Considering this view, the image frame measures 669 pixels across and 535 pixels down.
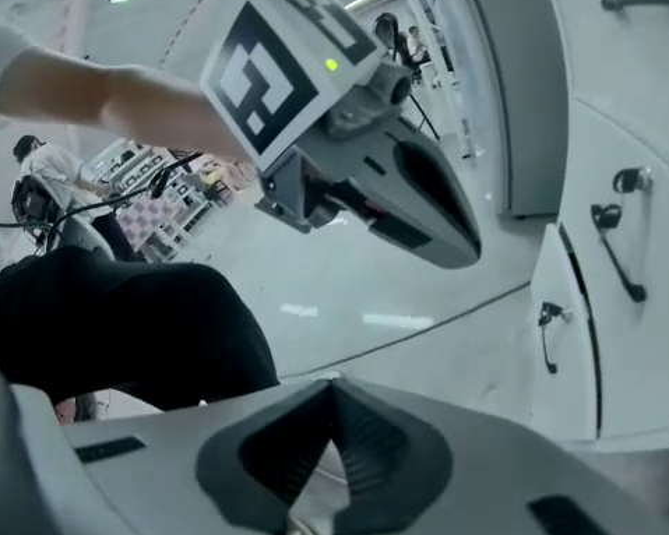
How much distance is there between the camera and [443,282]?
22.54 inches

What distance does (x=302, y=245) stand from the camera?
1.095 meters

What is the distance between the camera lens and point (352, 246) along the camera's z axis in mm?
887

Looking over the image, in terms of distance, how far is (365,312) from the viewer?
25.17 inches

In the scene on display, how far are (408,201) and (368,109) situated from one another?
52mm

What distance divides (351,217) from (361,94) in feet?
3.204

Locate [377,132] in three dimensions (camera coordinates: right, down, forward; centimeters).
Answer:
(2.6, -8.0, 11.2)

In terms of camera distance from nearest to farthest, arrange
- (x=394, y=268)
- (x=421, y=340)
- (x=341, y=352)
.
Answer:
(x=421, y=340)
(x=341, y=352)
(x=394, y=268)

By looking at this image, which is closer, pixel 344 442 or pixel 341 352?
pixel 344 442

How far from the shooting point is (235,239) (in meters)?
1.730

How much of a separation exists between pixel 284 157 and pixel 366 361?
21.43 inches

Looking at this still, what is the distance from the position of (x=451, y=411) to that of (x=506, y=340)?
491mm

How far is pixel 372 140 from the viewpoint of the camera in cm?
10.8

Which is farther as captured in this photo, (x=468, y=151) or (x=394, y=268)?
(x=468, y=151)

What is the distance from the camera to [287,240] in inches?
47.88

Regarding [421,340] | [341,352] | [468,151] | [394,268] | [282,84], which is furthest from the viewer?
[468,151]

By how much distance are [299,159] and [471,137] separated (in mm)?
1060

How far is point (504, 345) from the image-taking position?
0.385 metres

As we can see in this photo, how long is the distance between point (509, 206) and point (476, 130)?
0.294 meters

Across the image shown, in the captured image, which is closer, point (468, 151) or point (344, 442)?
point (344, 442)

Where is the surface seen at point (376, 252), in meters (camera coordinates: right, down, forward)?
(0.160, -0.059, 0.796)

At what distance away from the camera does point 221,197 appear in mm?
3547

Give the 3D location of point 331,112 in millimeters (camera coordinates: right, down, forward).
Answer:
(-1, -71, 84)
